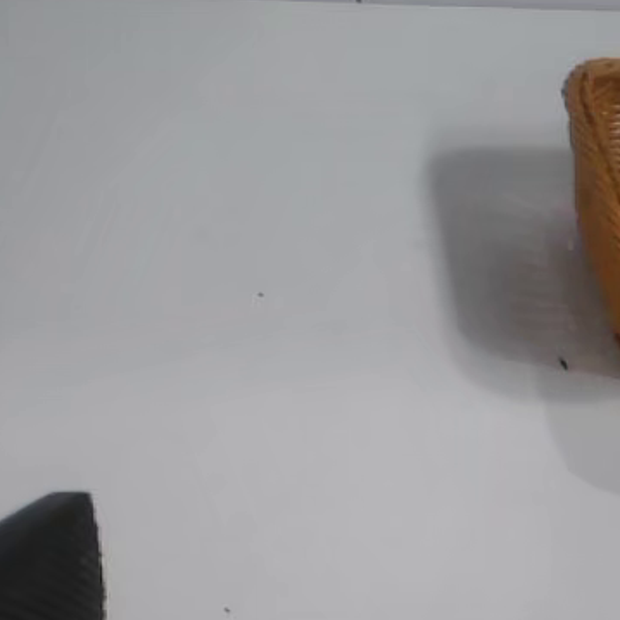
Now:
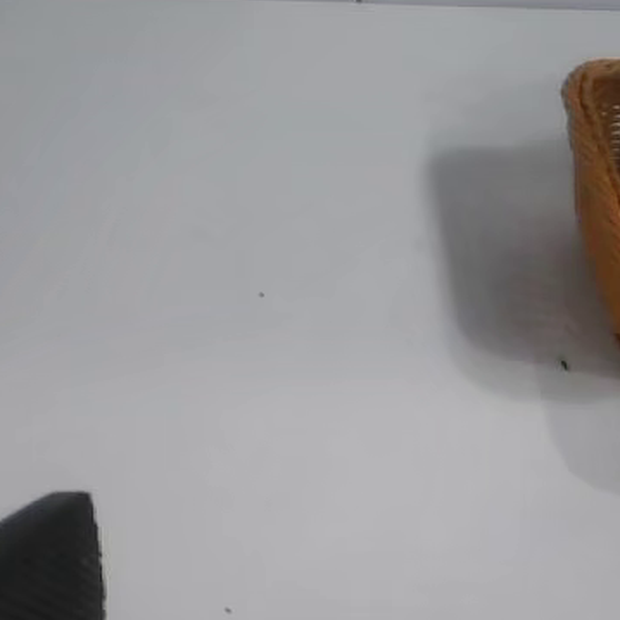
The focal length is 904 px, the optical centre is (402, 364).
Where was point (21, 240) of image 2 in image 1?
[20, 240]
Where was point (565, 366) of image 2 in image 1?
[566, 367]
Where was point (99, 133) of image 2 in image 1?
[98, 133]
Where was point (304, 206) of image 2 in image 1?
[304, 206]
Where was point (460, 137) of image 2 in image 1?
[460, 136]
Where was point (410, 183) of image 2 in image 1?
[410, 183]
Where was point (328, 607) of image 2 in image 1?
[329, 607]
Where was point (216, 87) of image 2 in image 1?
[216, 86]
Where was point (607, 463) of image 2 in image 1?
[607, 464]
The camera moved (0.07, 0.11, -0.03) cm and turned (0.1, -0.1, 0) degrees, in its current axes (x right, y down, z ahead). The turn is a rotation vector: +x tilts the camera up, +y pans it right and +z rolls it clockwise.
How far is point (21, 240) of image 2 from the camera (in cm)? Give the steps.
In image 1: (20, 240)
Lens distortion: too large to triangulate
Depth by eye ≈ 50.3 cm
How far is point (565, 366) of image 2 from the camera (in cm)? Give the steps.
In image 1: (566, 367)
Lens distortion: small
Corrected for the turn = (566, 367) rotated by (-0.1, 0.1, 0) degrees = (568, 369)
Disparity in x = 568 - 565 = 3 px, too small to triangulate
Depth by eye ≈ 46.5 cm
